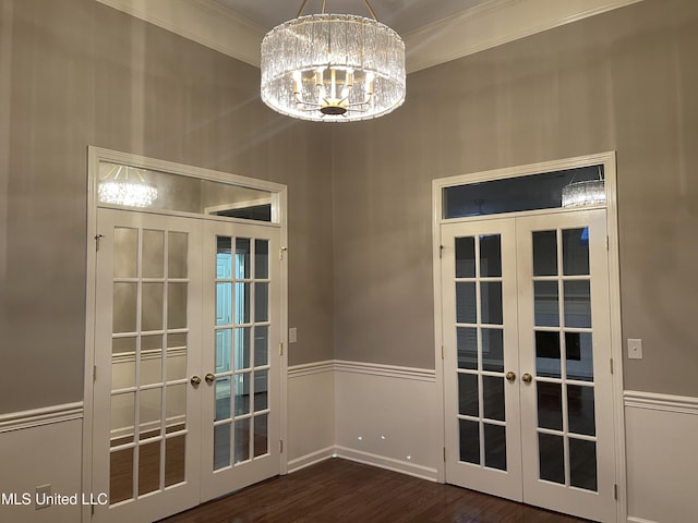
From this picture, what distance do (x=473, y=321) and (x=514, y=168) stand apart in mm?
1172

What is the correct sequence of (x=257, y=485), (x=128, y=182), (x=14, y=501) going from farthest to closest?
(x=257, y=485)
(x=128, y=182)
(x=14, y=501)

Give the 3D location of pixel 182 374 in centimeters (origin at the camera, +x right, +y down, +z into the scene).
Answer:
(-115, 78, 359)

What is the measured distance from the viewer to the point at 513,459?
368 cm

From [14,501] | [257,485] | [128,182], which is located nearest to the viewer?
[14,501]

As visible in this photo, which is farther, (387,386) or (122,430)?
(387,386)

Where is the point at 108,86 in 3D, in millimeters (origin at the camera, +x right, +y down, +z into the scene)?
(-1514, -1102, 3262)

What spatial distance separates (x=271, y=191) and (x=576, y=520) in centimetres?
323

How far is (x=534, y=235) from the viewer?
3.66 m

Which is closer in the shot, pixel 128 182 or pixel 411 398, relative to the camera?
pixel 128 182

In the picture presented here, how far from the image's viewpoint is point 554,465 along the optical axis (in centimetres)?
352

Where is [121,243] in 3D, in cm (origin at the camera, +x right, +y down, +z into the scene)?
(-144, -11, 329)

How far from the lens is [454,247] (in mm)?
4020

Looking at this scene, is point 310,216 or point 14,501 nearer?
point 14,501

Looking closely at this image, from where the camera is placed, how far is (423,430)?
413cm

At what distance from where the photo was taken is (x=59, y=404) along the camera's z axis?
2941 millimetres

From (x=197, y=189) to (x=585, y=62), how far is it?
2827 mm

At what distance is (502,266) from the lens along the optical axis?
149 inches

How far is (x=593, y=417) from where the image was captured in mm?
3379

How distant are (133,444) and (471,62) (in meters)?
3.63

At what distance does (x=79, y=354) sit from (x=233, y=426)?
4.31 ft

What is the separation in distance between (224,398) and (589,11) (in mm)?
3718

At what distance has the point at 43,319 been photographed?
9.50 feet
